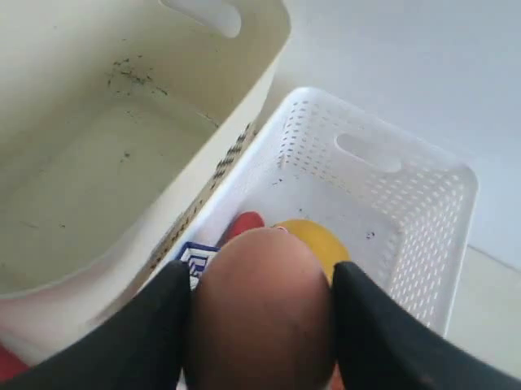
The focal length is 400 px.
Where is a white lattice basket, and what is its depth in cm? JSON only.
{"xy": [411, 204], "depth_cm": 32.1}
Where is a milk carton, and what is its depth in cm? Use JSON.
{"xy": [196, 257], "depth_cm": 20.4}
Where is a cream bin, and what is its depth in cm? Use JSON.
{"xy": [82, 187], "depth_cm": 31.8}
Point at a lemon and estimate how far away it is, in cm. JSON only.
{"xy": [317, 237], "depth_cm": 26.6}
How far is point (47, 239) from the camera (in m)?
0.290
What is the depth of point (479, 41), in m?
0.231
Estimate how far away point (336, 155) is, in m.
0.327
